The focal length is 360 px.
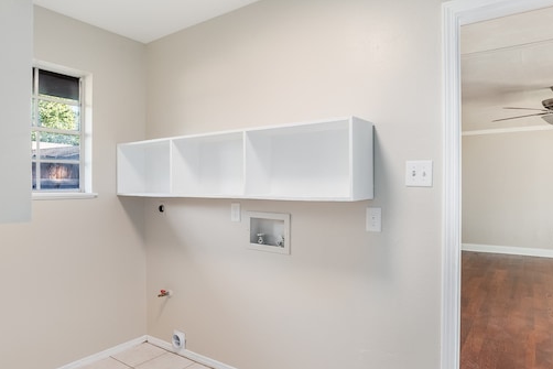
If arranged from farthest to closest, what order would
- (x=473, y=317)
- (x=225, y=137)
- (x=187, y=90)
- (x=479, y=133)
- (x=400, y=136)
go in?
(x=479, y=133)
(x=473, y=317)
(x=187, y=90)
(x=225, y=137)
(x=400, y=136)

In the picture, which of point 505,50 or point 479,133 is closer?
point 505,50

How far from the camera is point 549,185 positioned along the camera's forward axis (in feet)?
20.9

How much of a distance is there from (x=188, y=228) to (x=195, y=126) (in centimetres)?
77

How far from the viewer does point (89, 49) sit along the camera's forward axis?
106 inches

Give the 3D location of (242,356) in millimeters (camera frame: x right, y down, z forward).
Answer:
(-219, 1144, 2405)

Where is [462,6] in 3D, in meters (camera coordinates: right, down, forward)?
(0.86, -0.82, 1.60)

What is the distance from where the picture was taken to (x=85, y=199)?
8.72 ft

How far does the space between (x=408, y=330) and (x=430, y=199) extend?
0.66 metres

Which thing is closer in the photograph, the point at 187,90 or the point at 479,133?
the point at 187,90

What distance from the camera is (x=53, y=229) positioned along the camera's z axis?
8.19ft

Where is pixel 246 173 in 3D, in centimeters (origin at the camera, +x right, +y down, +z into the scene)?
(-17, -6, 202)

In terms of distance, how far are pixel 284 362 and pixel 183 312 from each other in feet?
3.11

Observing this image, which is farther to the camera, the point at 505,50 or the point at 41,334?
the point at 505,50

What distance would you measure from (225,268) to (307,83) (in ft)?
4.46

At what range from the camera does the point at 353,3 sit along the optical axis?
1.94 metres

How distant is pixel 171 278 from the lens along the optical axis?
2.85 metres

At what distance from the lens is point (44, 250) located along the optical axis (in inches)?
97.1

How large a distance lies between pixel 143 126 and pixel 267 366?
210 centimetres

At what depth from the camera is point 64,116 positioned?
2.70 metres

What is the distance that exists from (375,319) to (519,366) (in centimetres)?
159

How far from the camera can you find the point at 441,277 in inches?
65.6

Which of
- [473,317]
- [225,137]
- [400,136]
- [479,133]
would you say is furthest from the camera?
[479,133]
